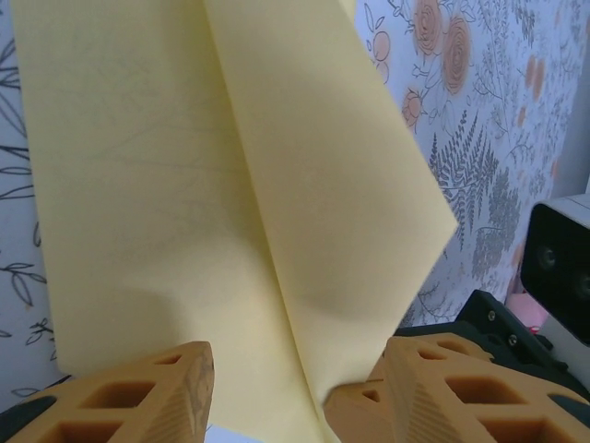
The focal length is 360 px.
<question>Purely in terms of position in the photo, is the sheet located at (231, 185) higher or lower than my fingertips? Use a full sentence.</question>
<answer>The sheet located at (231, 185) is higher in the photo.</answer>
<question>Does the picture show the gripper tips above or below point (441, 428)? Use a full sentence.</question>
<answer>The gripper tips appear above point (441, 428) in the picture.</answer>
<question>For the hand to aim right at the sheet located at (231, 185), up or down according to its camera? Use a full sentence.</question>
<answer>As shown by the wrist cam, the gripper reaches the sheet in aim by moving up.</answer>
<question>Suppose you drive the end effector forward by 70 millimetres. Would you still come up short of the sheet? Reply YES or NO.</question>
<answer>NO</answer>
